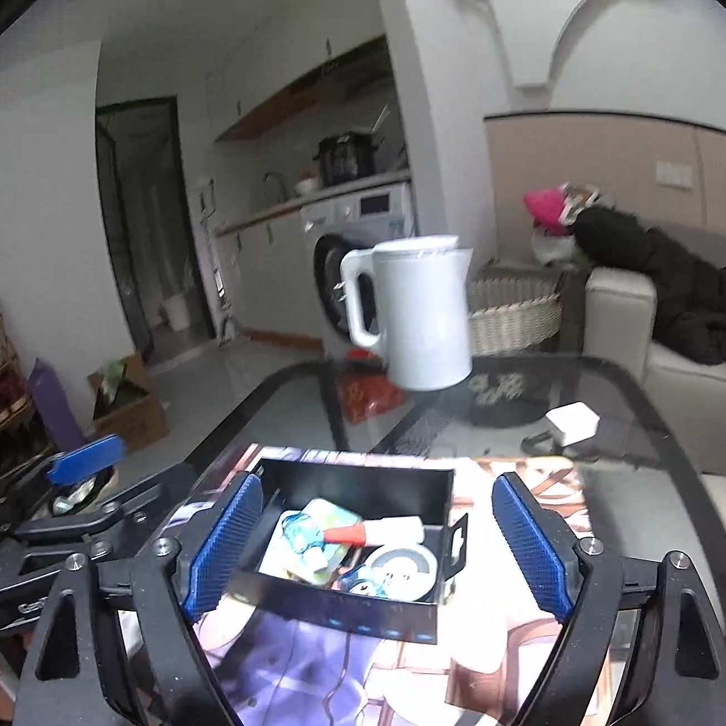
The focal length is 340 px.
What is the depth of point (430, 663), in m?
0.178
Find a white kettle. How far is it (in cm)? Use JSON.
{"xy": [418, 276], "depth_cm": 46.2}
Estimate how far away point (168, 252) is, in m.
2.602
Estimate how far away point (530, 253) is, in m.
1.420
